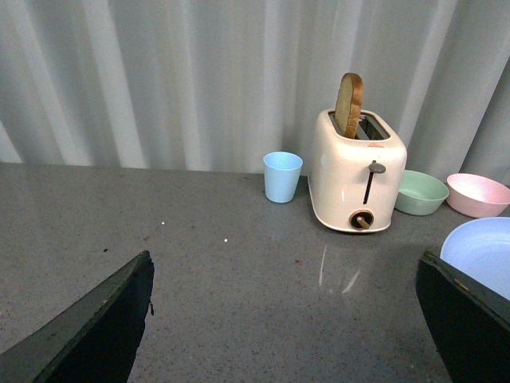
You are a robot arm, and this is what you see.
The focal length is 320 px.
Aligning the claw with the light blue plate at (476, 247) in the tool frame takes 29.8 centimeters to the right and 20.9 centimeters down.
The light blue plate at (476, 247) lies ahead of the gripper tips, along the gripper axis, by 26.2 centimeters.
